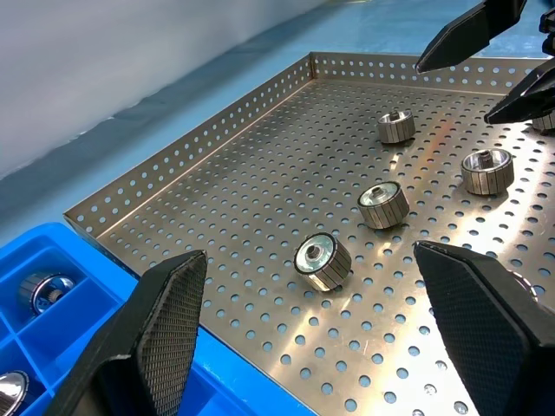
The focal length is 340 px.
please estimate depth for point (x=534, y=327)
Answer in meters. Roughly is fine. Roughly 0.06 meters.
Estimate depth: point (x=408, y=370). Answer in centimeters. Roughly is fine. Roughly 18 centimeters from the viewpoint.
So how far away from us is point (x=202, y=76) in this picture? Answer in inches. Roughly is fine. 24 inches from the camera.
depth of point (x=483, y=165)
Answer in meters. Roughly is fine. That's 0.27 meters.
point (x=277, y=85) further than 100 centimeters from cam no
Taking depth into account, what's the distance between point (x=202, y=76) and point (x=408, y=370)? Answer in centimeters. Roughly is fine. Around 58 centimeters, point to point.
